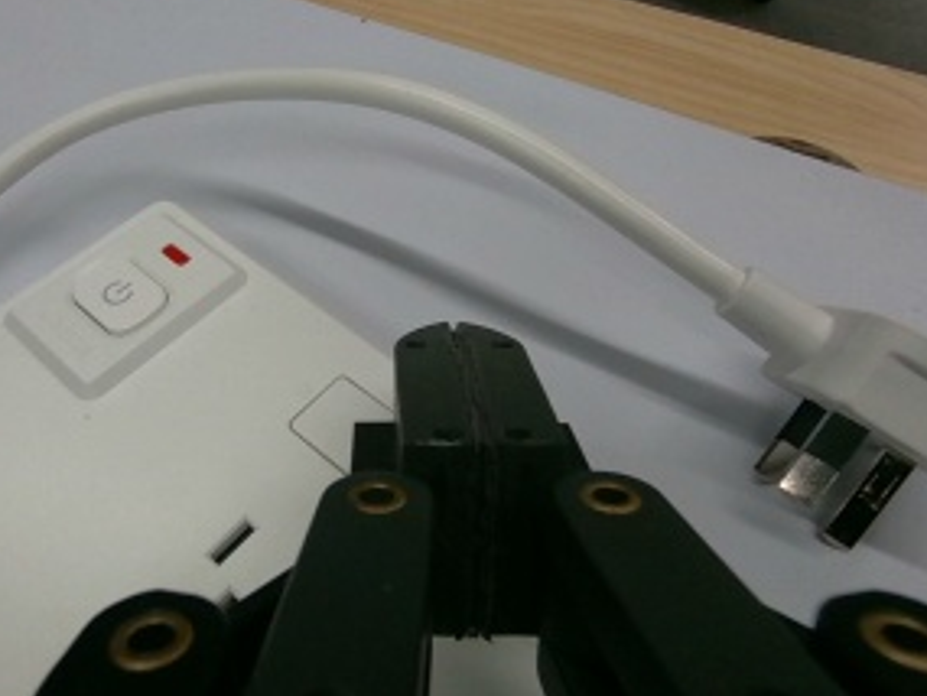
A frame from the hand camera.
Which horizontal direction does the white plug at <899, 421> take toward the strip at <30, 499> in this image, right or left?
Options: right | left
left
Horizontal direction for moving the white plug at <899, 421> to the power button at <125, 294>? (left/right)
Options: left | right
left
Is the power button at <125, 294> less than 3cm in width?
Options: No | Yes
Yes
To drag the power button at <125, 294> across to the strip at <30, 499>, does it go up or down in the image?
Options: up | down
down
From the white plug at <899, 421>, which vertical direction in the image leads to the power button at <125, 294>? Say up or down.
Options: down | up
up
